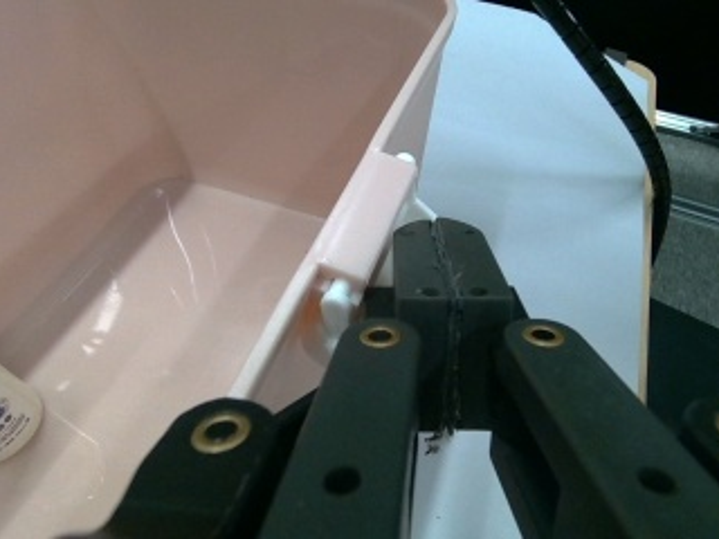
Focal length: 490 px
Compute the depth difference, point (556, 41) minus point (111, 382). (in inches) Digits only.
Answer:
7.8
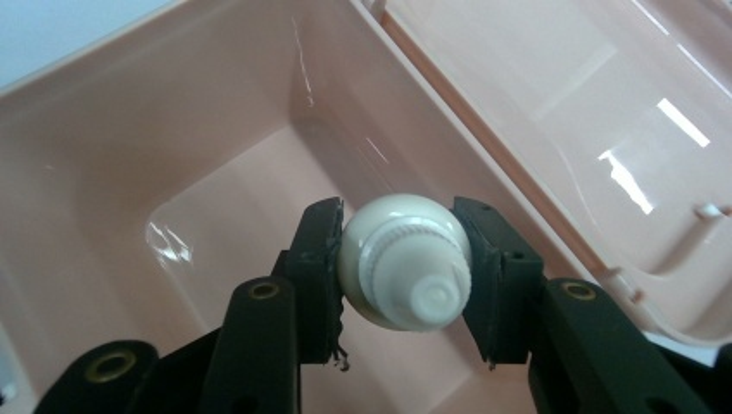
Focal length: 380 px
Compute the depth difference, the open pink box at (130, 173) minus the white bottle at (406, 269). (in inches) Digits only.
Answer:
4.9
